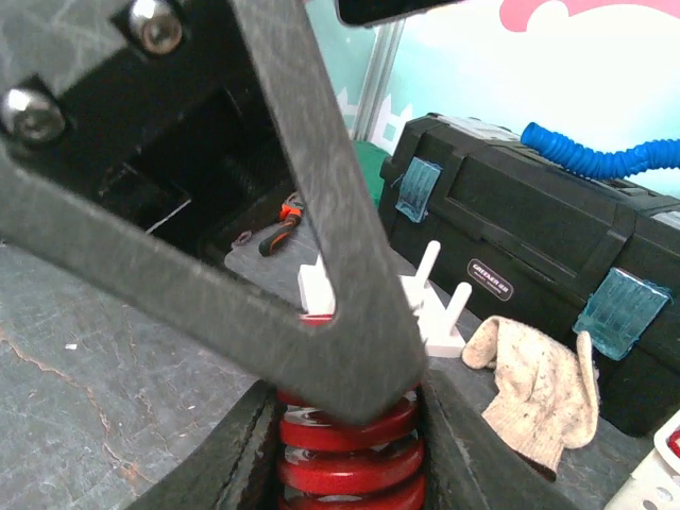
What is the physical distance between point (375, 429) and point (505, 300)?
40.6cm

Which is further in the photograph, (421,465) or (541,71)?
(541,71)

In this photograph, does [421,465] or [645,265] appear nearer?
[421,465]

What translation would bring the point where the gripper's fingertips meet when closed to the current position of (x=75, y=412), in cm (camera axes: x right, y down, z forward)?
(-17.4, 7.3, 17.4)

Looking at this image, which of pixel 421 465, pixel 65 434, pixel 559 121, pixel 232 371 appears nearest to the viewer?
pixel 421 465

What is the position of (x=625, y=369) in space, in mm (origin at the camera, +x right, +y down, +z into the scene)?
(254, 102, 359)

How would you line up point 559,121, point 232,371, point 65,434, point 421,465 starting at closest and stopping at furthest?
1. point 421,465
2. point 65,434
3. point 232,371
4. point 559,121

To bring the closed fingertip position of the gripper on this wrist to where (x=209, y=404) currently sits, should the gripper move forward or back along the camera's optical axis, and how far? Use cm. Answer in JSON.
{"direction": "forward", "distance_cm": 20.4}

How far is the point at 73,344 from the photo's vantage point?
31.5 cm

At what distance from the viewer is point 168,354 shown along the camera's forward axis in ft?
1.080

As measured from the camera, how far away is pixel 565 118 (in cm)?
56.2

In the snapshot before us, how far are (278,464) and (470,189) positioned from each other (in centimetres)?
42.3

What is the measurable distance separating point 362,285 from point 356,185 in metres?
0.015

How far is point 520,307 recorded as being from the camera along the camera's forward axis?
0.429 meters

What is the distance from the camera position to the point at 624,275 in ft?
1.132

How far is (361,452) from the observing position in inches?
3.03

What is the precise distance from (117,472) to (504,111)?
0.647 metres

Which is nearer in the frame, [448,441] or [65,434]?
[448,441]

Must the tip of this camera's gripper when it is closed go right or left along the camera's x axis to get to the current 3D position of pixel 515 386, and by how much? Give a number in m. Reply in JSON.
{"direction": "right", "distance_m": 0.149}

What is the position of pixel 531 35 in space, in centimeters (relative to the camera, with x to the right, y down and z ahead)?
(27.7, -30.9, 58.0)

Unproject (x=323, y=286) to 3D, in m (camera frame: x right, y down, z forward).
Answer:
(-0.014, 0.035, 0.437)

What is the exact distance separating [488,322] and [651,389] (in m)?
0.141

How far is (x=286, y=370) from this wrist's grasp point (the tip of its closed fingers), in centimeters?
4.1

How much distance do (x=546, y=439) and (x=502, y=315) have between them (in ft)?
0.504

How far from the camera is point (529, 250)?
0.406 meters

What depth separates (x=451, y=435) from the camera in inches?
2.61

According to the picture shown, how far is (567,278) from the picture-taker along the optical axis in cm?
38.0
